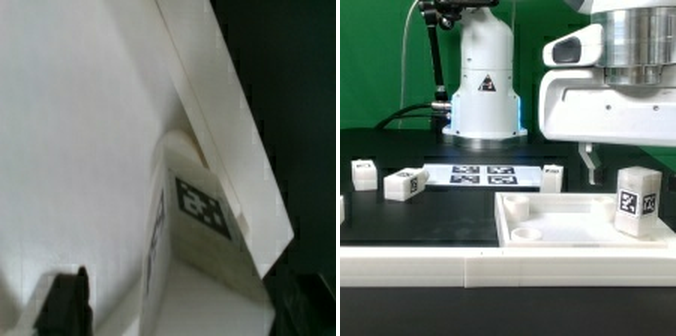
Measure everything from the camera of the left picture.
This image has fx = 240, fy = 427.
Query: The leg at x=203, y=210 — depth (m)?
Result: Roughly 0.091 metres.
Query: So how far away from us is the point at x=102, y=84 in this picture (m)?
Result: Roughly 0.141 metres.
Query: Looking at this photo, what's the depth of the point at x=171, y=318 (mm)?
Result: Roughly 66 millimetres.
